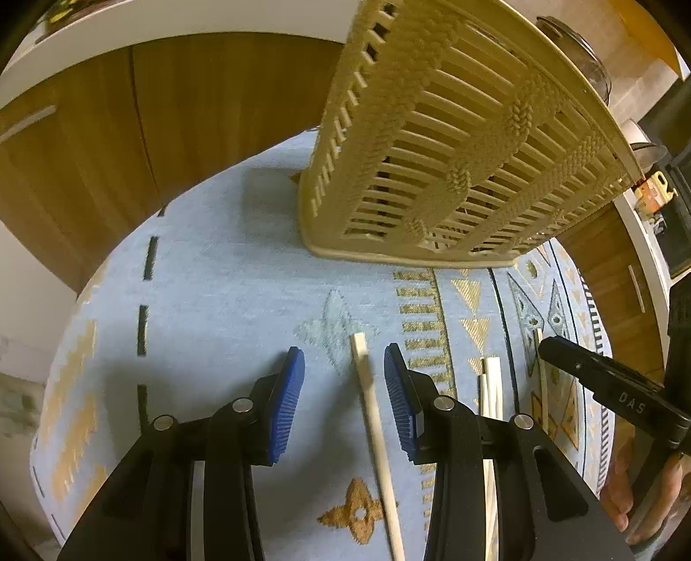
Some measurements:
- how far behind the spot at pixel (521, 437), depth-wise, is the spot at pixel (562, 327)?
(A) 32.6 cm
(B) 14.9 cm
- B
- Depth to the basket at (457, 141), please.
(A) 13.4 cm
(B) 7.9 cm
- B
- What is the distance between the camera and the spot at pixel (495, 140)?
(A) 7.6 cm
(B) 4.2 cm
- A
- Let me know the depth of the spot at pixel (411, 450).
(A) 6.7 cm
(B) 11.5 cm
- A
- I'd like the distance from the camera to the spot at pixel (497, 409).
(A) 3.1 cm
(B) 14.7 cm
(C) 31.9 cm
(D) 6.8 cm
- B
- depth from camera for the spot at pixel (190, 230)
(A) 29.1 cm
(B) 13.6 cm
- B
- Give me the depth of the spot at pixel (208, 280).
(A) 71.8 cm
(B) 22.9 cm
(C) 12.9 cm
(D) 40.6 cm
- C
